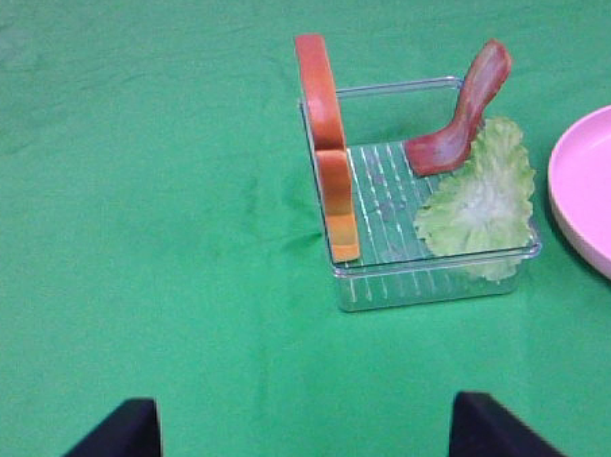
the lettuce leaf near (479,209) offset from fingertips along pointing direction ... 0.36 m
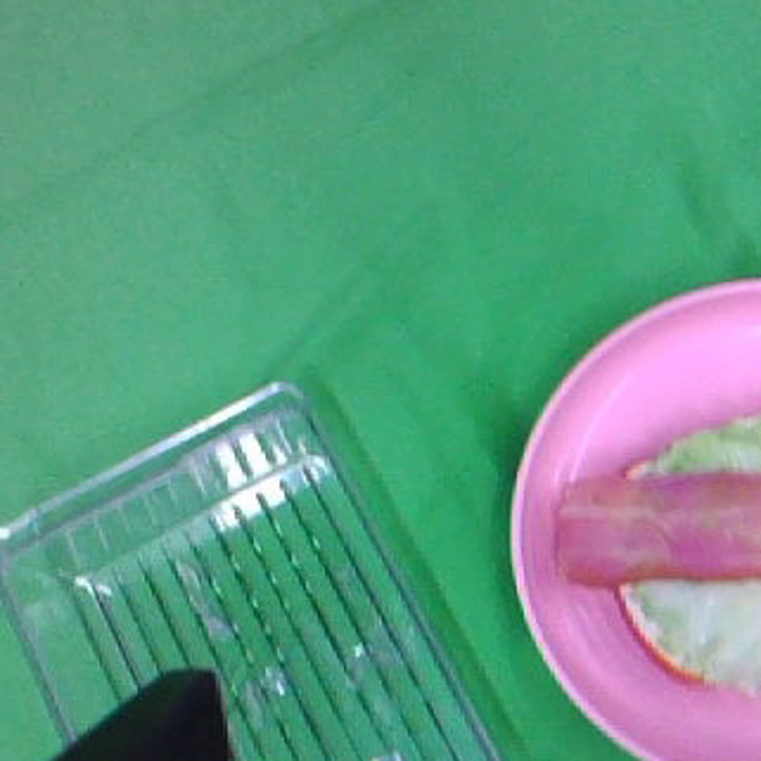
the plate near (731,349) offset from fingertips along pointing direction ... 0.37 m
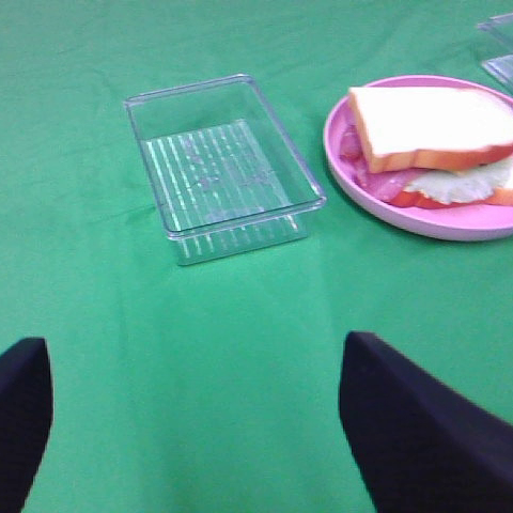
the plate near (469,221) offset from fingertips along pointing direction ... 0.32 m
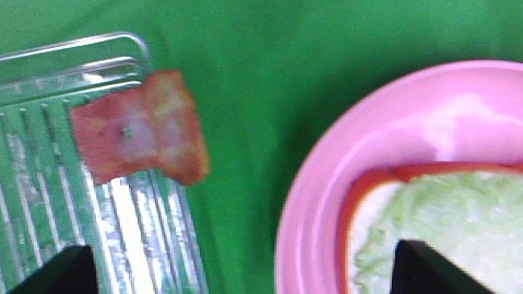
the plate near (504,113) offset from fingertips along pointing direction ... 0.17 m
